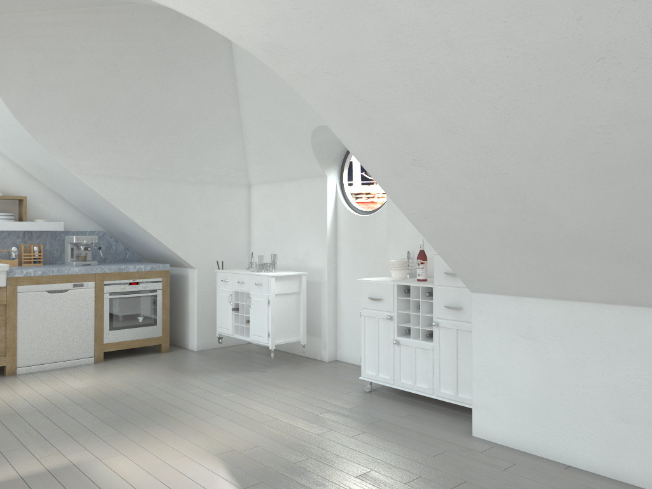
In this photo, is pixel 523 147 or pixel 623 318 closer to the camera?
pixel 523 147

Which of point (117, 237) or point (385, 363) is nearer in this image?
point (385, 363)

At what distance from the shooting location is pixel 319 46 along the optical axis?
234cm

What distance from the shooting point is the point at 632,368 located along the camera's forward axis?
113 inches

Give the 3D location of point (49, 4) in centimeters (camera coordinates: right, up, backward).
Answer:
(-178, 143, -363)

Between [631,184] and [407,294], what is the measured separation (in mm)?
2411

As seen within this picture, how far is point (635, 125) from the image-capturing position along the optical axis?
1.94 metres

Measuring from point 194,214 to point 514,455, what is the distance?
13.7 ft

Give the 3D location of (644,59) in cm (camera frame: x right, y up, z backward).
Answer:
(97, 51, -172)

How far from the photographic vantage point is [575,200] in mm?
2402

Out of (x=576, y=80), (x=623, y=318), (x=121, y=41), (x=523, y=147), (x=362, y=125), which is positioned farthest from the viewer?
(x=121, y=41)

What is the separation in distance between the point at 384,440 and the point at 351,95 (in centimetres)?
217

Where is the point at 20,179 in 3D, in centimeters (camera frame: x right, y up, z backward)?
(-329, 52, -609)

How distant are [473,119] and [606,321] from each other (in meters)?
1.46

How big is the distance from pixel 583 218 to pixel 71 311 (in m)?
4.80

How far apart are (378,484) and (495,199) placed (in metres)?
1.56

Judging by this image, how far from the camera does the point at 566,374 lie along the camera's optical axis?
10.3 feet

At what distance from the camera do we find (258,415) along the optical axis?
13.1 ft

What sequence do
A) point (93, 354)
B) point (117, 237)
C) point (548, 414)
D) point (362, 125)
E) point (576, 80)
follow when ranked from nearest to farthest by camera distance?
point (576, 80) → point (362, 125) → point (548, 414) → point (93, 354) → point (117, 237)

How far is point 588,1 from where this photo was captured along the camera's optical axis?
1652mm

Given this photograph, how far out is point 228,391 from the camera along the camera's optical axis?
15.2 feet

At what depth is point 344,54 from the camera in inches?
91.0

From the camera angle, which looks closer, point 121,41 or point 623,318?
point 623,318
